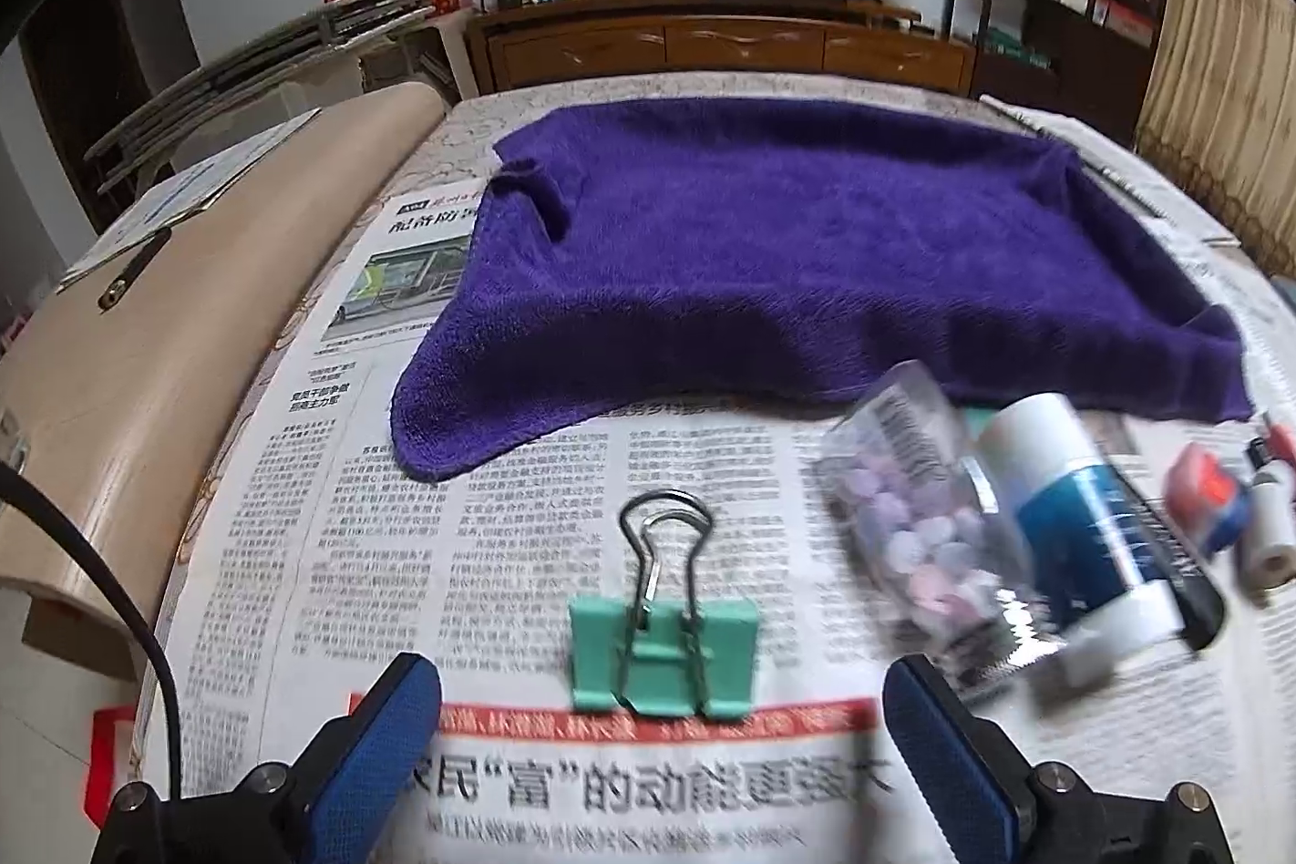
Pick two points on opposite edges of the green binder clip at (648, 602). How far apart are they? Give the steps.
Actual size ≈ 3.9 cm
Opposite edges: (573, 598), (755, 608)
Apparent size = sqrt((755 - 573)^2 + (608 - 598)^2) = 182 px
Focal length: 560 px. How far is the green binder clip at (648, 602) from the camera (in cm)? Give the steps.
Distance from the camera = focal length * actual size / apparent size = 560 * 3.9 / 182 = 12.0 cm
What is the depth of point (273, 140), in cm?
31.4
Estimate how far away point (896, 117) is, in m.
0.255
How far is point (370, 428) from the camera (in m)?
0.178
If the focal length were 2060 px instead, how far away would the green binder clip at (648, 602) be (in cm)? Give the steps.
Distance from the camera = focal length * actual size / apparent size = 2060 * 3.9 / 182 = 44.1 cm
